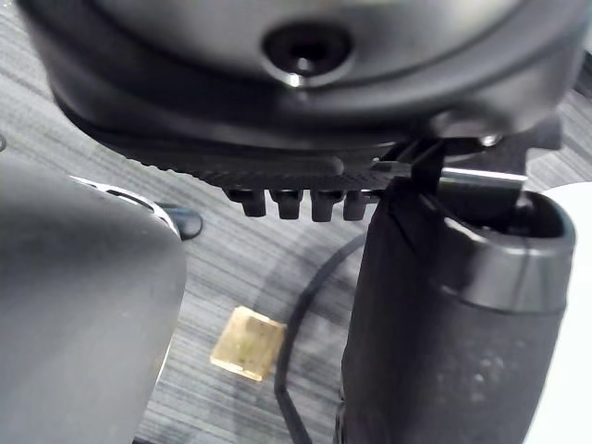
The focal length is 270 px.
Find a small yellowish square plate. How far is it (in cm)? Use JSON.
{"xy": [250, 342], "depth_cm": 59.5}
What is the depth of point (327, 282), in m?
0.65
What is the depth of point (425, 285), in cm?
4.5
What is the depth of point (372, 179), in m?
0.07
